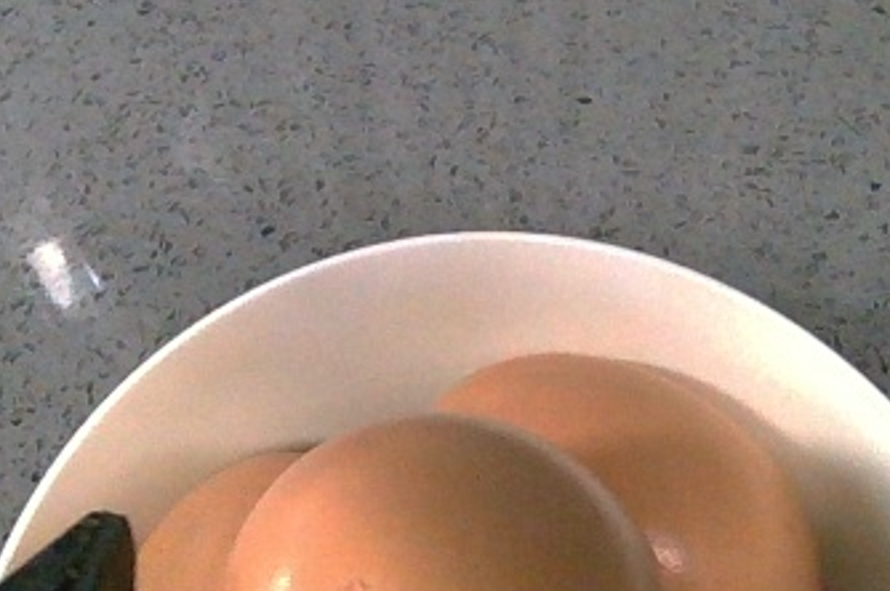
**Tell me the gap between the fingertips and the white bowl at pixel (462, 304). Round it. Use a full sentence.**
The straight-line distance between the gripper tips and the white bowl at pixel (462, 304) is 5 cm.

